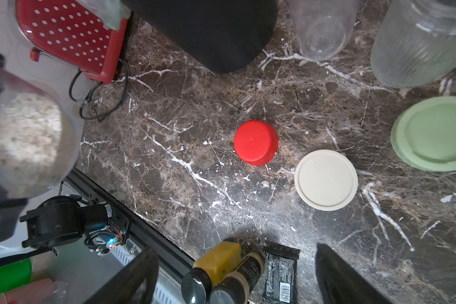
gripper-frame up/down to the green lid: Up 1.8cm
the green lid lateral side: Right
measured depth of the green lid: 20.1cm
